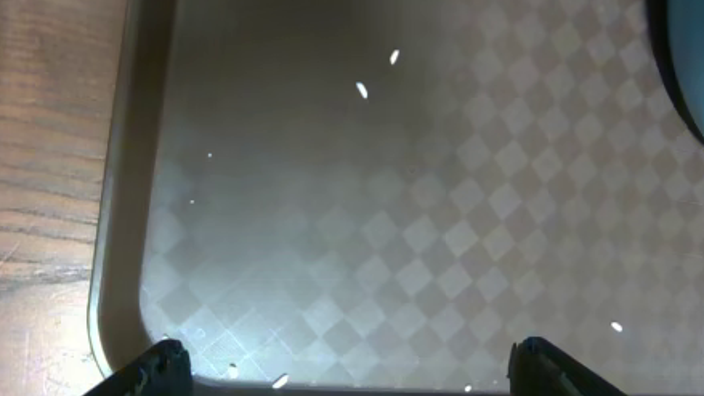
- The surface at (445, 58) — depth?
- ~203 millimeters
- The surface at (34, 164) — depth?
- ~172 millimeters
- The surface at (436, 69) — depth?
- ~202 millimeters
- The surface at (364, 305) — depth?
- ~206 millimeters
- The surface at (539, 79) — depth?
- ~215 millimeters
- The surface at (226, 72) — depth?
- ~182 millimeters
